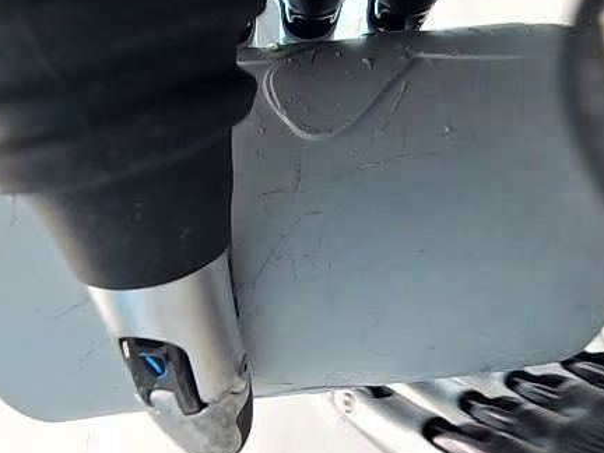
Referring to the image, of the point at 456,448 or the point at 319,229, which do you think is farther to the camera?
the point at 456,448

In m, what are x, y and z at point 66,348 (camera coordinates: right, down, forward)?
(-0.051, 0.026, 0.085)

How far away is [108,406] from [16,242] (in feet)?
0.138

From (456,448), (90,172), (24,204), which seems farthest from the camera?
(456,448)

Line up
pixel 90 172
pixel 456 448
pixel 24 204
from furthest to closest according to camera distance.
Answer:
pixel 456 448, pixel 24 204, pixel 90 172

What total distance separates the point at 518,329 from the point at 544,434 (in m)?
0.033

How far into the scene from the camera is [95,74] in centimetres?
4.9

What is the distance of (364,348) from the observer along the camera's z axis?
0.093 m

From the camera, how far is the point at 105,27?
48 mm

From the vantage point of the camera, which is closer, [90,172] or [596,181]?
[90,172]

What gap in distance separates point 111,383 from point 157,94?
67 millimetres

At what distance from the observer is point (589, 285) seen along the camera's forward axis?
9.8 cm

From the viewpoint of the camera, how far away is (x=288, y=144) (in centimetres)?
8.3

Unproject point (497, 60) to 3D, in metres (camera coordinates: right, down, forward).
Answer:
(0.039, -0.033, 0.097)

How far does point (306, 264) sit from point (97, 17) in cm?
5.4

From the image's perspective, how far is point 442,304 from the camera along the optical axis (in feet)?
0.302

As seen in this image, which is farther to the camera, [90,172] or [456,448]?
[456,448]

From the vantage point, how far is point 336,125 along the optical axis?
3.37 inches

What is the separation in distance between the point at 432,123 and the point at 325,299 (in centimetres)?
4.1

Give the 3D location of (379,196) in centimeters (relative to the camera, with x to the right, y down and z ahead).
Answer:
(1.5, -0.6, 8.7)

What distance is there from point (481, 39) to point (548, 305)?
57 millimetres

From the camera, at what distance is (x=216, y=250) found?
0.222 feet

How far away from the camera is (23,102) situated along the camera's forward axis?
0.156ft
